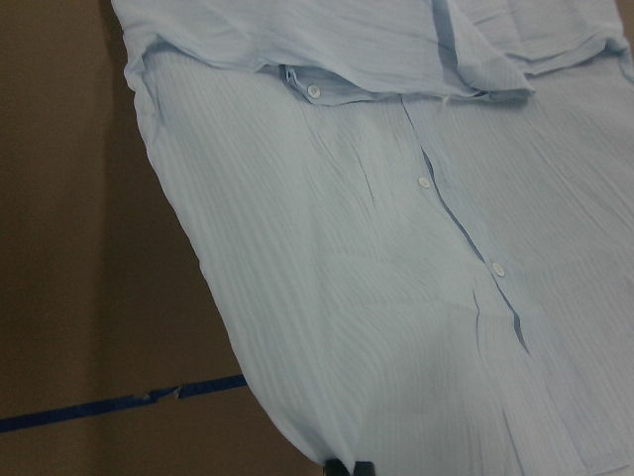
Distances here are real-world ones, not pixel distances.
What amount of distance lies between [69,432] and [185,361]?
3.63 inches

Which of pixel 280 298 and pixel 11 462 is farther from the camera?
pixel 11 462

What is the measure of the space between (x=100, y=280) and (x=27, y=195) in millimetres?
82

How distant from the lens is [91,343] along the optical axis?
1.120ft

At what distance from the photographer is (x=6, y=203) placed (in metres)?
0.338

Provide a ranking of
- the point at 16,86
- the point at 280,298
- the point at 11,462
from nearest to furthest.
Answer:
the point at 280,298 < the point at 11,462 < the point at 16,86

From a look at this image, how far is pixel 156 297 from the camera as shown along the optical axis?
0.355 m

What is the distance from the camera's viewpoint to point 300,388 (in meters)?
0.241

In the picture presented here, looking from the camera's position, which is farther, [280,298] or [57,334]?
[57,334]

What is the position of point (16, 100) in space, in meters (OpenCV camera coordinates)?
(-0.229, -0.107, 0.349)

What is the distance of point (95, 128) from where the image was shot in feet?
1.164

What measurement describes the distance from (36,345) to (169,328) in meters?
0.093

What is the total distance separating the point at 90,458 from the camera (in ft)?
1.084

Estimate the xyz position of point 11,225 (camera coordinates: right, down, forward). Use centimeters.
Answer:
(-22.4, -1.1, 33.6)

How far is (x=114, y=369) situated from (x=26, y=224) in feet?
0.411

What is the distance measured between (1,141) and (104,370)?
0.189 meters

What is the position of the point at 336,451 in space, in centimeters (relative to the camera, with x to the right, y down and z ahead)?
(0.9, 10.3, 22.6)

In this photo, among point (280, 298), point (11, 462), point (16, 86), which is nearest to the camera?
point (280, 298)

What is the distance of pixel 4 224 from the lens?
13.17 inches

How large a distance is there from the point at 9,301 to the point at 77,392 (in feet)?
0.267

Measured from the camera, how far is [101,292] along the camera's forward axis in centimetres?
34.6

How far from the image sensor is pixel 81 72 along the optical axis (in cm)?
35.7

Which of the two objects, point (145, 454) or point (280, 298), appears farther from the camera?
point (145, 454)
